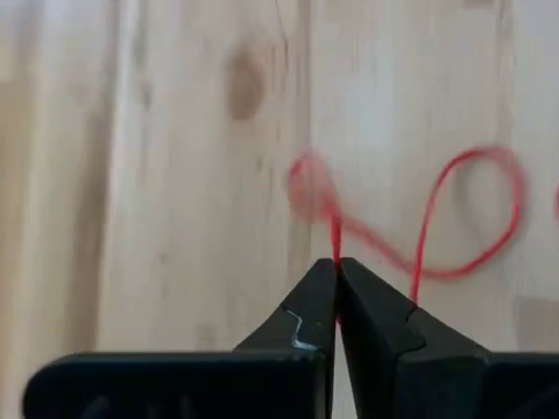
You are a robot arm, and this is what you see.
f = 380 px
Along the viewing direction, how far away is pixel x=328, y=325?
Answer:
66 millimetres.
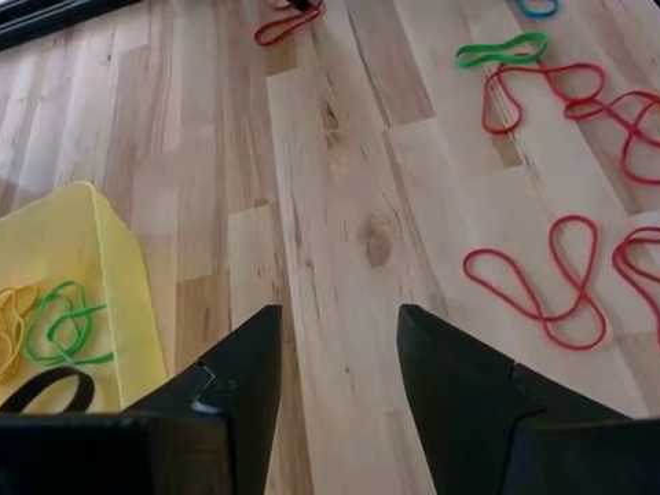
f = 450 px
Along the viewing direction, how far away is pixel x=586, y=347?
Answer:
250 millimetres.
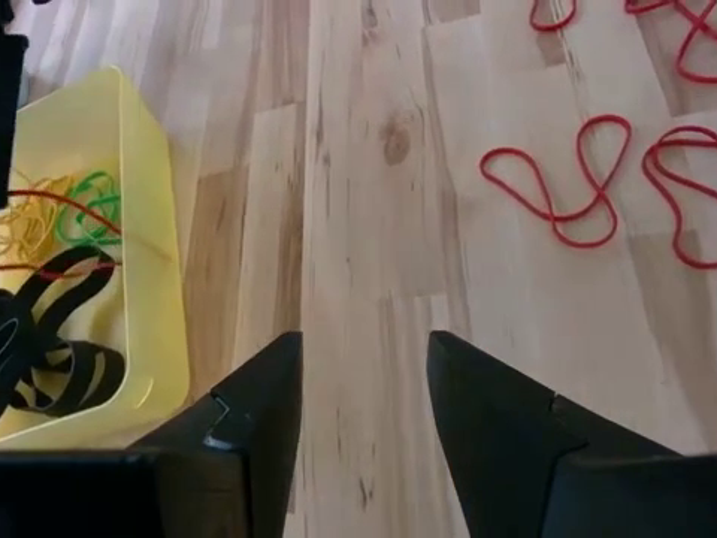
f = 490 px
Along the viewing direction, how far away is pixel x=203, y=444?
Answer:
58 millimetres.
